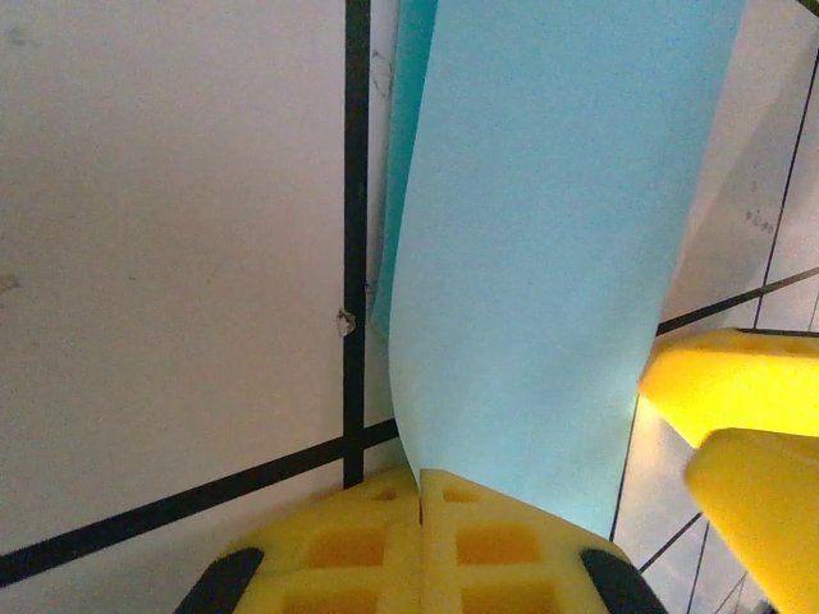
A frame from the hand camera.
range to the light teal paper located at (567,111) from gripper tips:
7.8 centimeters
